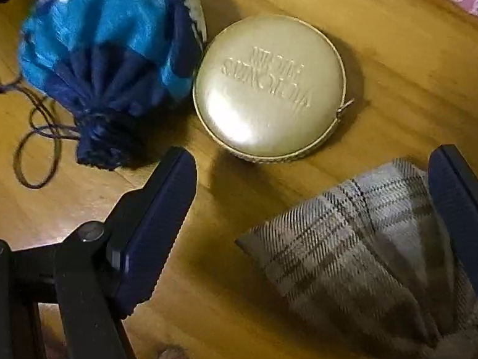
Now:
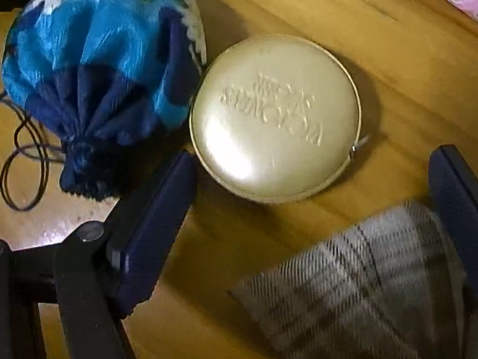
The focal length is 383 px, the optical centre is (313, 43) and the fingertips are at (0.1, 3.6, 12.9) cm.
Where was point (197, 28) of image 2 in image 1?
[198, 10]
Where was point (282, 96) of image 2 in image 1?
[275, 65]
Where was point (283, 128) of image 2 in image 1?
[276, 93]
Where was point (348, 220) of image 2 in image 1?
[340, 178]
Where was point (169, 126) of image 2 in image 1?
[175, 97]
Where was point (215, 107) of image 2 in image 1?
[216, 78]
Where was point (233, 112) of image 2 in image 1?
[232, 81]
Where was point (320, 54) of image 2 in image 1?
[308, 31]
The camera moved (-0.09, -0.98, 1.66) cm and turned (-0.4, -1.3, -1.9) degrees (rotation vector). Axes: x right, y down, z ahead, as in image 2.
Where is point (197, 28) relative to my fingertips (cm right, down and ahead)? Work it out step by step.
In image 1: (198, 10)
Lens distortion: small
Corrected for the turn = (198, 10) rotated by (0.4, 1.3, 1.9) degrees = (209, 4)
Shift in y = 4 - 28 = -24 px
Pixels from centre = 4 - 43 = -39 px
Depth = (focal length · move down - pixels from centre · move ahead) / shift = (383 · (-0.98) - (-39) · 1.66) / (-24) = (-375.34 - (-64.74)) / (-24) = -310.6 / (-24) = 12.9 cm
Right of the camera = (x - centre x) · depth / focal length = (197 - 313) · 12.9 / 383 = -3.9 cm
Down from the camera = (y - centre y) · depth / focal length = (28 - 43) · 12.9 / 383 = -0.5 cm
Offset = (right, down, depth) - fingertips = (-3.9, -0.5, 12.9) - (0.1, 3.6, 12.9) = (-4.0, -4.1, 0.0) cm
Between the fingers? no
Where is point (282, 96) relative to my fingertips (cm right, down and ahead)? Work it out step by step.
In image 1: (275, 65)
Lens distortion: small
Corrected for the turn = (275, 65) rotated by (0.4, 1.3, 1.9) degrees = (283, 61)
Shift in y = 61 - 96 = -35 px
Pixels from centre = 61 - 43 = 18 px
Depth = (focal length · move down - pixels from centre · move ahead) / shift = (383 · (-0.98) - 18 · 1.66) / (-35) = (-375.34 - 29.88) / (-35) = -405.22 / (-35) = 11.6 cm
Right of the camera = (x - centre x) · depth / focal length = (282 - 313) · 11.6 / 383 = -0.9 cm
Down from the camera = (y - centre y) · depth / focal length = (96 - 43) · 11.6 / 383 = 1.6 cm
Offset = (right, down, depth) - fingertips = (-0.9, 1.6, 11.6) - (0.1, 3.6, 12.9) = (-1.0, -2.0, -1.3) cm
Between the fingers? no
